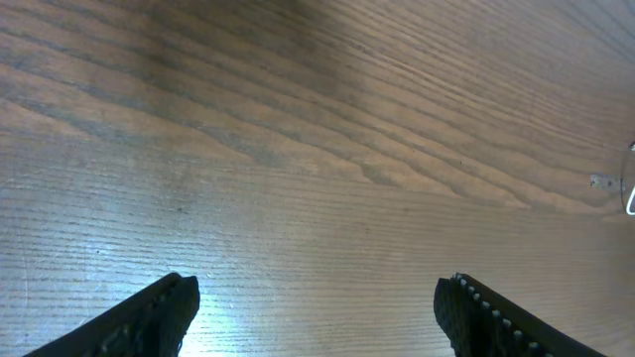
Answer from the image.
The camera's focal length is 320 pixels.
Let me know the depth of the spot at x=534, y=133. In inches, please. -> 12
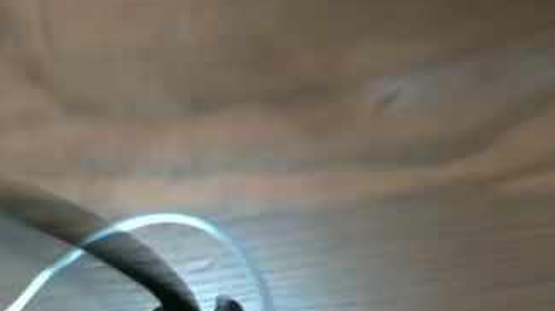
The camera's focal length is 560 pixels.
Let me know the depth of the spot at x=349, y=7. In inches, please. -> 9
